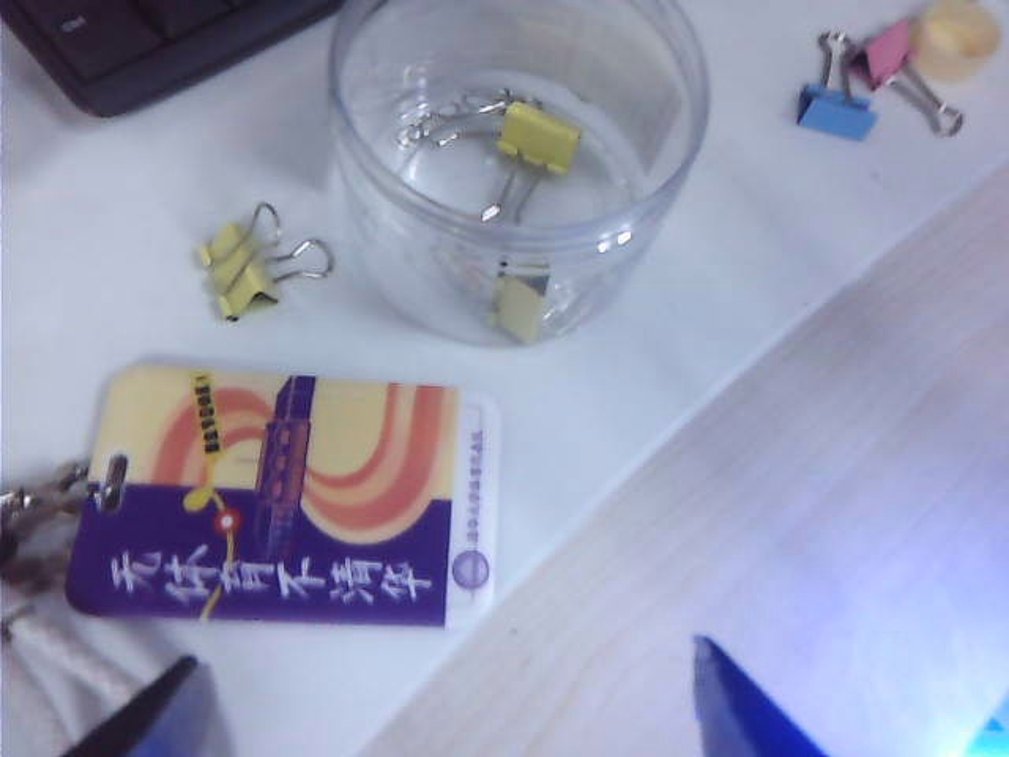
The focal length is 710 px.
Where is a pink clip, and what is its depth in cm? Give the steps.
Location: (885, 54)
Opposite edges: (875, 38), (903, 68)
Size in the image = √((903 − 875)² + (68 − 38)²) = 41 px
True size ≈ 1.7 cm
Depth = focal length × true size ÷ size in the image = 710 × 1.7 ÷ 41 = 29.4 cm
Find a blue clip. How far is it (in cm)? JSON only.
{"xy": [839, 114], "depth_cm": 26.6}
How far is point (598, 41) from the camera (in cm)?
22.9
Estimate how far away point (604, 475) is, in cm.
21.9
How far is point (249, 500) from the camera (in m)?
0.197
